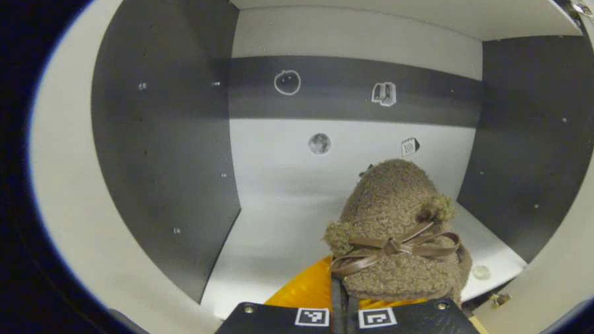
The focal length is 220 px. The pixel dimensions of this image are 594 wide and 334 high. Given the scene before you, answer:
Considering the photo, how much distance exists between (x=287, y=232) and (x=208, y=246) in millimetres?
136

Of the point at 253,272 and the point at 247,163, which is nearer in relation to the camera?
the point at 253,272

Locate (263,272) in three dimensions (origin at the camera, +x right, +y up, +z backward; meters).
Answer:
(-0.055, -0.169, -0.265)

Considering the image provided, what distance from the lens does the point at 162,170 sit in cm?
18.6

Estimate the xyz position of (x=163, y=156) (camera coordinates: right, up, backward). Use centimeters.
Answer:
(-14.0, 0.8, -18.8)

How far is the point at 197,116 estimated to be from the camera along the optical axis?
249mm

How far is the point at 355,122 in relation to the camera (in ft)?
1.124

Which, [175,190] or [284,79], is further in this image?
[284,79]

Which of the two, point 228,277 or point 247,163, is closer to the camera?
point 228,277

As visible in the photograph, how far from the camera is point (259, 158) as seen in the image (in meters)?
0.375

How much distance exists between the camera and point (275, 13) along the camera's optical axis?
265mm

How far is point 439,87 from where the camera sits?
30.5cm

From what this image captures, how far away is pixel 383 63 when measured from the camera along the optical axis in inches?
11.65

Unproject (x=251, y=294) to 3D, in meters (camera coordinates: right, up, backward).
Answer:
(-0.070, -0.189, -0.226)

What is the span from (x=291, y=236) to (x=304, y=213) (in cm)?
7.1

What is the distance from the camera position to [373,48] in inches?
11.23

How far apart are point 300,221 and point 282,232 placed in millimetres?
44

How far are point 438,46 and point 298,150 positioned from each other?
352 mm

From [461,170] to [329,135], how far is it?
325 millimetres

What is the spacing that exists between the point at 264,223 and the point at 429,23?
53.1cm

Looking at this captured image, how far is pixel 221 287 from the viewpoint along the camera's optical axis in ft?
0.766
